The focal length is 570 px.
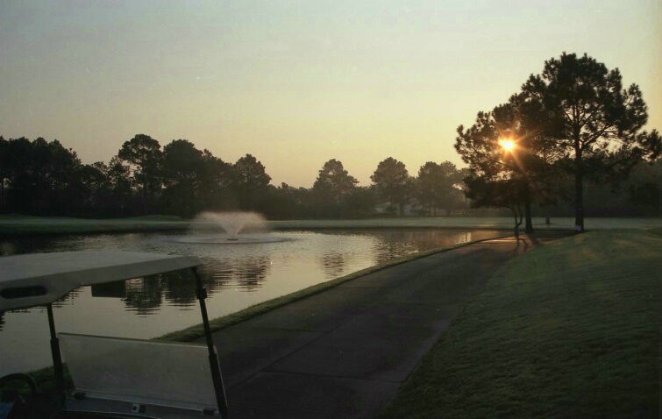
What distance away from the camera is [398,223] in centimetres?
7744

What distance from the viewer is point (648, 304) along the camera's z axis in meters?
8.66

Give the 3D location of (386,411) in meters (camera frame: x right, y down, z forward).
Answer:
(0.60, 2.18, 6.14)

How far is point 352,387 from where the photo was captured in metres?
7.00

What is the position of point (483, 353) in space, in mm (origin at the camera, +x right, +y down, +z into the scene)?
(2131, 2014, 7941)

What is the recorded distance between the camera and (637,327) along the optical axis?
7363 mm

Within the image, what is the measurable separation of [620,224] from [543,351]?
5740 centimetres

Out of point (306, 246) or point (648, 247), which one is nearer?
point (648, 247)

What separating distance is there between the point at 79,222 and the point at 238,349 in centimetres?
7287

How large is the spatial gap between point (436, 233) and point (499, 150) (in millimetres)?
13218

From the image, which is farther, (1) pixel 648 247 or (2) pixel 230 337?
(1) pixel 648 247

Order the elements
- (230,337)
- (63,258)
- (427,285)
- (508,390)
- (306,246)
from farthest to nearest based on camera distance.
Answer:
(306,246) > (427,285) > (230,337) > (508,390) > (63,258)

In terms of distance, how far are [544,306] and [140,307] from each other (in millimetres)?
10337

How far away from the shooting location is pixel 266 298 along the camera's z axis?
53.3 ft

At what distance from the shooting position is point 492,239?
3897 centimetres

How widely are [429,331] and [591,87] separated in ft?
115

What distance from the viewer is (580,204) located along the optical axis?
41.6 metres

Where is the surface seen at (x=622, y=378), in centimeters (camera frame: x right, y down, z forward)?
(294, 170, 572)

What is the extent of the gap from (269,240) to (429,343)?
34.8m

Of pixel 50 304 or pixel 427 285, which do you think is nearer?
pixel 50 304

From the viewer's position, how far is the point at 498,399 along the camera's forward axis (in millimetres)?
6070

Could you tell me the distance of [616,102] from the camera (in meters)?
38.8

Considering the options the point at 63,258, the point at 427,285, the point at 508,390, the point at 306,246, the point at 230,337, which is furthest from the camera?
the point at 306,246
